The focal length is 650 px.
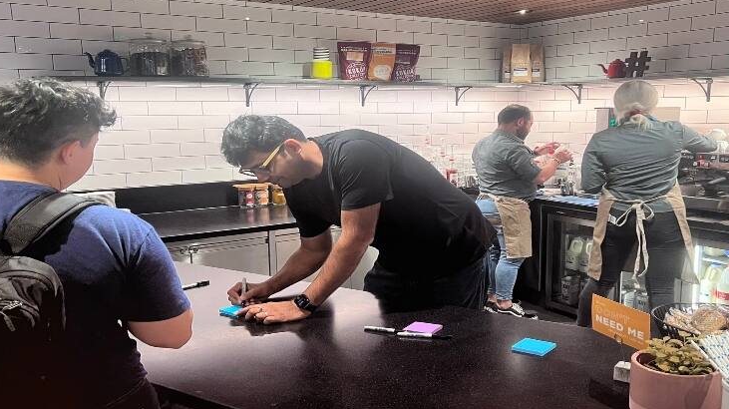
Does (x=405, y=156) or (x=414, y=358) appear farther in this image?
(x=405, y=156)

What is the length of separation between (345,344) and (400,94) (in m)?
4.13

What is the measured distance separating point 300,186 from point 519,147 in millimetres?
2622

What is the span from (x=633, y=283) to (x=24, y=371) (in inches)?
155

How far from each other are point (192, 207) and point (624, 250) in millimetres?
2985

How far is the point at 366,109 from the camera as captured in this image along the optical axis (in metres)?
5.53

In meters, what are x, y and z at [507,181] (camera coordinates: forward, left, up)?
(4.74, -1.05, 0.17)

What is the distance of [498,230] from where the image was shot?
15.7 ft

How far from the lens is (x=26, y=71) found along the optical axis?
4066 millimetres

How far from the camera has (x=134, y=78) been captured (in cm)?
408

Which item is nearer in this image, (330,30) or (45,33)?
(45,33)

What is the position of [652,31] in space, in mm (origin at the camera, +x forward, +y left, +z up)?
(5186, -2336, 1402)

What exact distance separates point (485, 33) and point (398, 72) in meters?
1.23

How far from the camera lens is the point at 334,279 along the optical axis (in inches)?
82.3

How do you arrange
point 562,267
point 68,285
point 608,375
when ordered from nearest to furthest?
point 68,285
point 608,375
point 562,267

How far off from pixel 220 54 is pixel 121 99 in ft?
2.55

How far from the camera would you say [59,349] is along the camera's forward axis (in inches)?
46.3

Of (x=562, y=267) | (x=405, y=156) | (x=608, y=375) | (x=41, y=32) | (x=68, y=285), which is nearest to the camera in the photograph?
(x=68, y=285)

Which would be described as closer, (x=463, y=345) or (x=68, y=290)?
(x=68, y=290)

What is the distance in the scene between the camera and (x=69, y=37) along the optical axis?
163 inches

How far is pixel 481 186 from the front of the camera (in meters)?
4.91

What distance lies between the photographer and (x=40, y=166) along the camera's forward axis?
1.32 metres

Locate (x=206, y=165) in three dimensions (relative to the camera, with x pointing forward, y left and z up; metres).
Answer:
(4.85, 1.17, 0.29)
